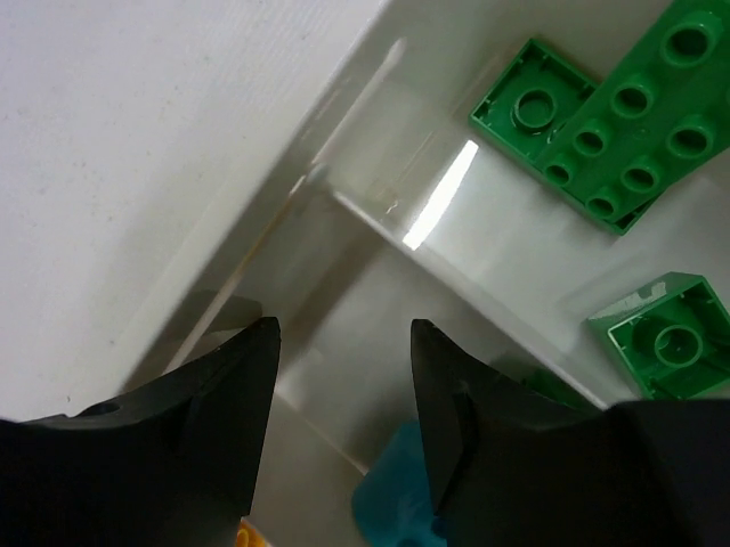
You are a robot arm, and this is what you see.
Prompt: Need to know the nearer one: point (x=338, y=111) or point (x=48, y=105).
Response: point (x=338, y=111)

Prompt: Looking from the camera, how much further away is point (x=422, y=291) than point (x=664, y=320), in cm? Round it. Leave out the unit.
Response: 3

Prompt: What depth would a depth sensor at the camera report for point (x=351, y=398), in cm? Round it. Leave out the unit.
Response: 18

Prompt: Point (x=390, y=197): more than 7 centimetres from the lens or not?
Response: yes

Prompt: How far into the scene is point (x=148, y=503), counting from the camera, in cm? Round it. Leave out the unit.
Response: 6

Prompt: Distance, point (x=338, y=111) to point (x=148, y=503), in cm? Round it. Leave out the unit.
Response: 15

